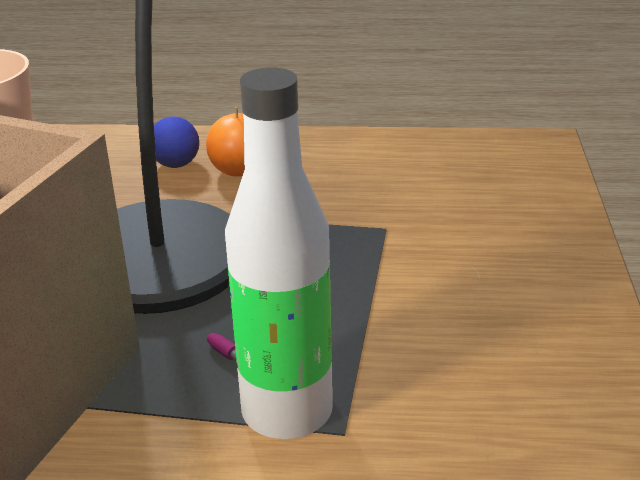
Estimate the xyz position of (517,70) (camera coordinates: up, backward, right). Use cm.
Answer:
(51.1, -282.9, 59.5)

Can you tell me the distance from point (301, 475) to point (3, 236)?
22.4cm

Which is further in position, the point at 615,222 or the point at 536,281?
the point at 615,222

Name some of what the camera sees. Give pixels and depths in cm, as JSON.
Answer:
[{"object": "bottle", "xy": [279, 269], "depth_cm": 52.1}]

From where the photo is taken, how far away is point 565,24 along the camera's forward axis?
3.14 metres

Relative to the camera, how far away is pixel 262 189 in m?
0.51

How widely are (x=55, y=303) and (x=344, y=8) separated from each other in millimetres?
2900

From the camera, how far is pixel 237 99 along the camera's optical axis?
8.858ft

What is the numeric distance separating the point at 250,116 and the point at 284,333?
13.2cm

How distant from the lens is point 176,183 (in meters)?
0.87

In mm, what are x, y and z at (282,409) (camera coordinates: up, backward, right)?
(-104, -578, -23)

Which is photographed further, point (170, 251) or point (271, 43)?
point (271, 43)

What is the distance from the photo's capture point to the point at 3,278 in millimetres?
513

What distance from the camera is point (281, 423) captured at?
58.5cm

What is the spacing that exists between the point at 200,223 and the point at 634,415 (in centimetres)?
36.9

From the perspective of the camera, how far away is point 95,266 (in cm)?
59.6

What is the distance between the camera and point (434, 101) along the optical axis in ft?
8.72

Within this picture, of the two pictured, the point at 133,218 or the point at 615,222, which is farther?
the point at 615,222
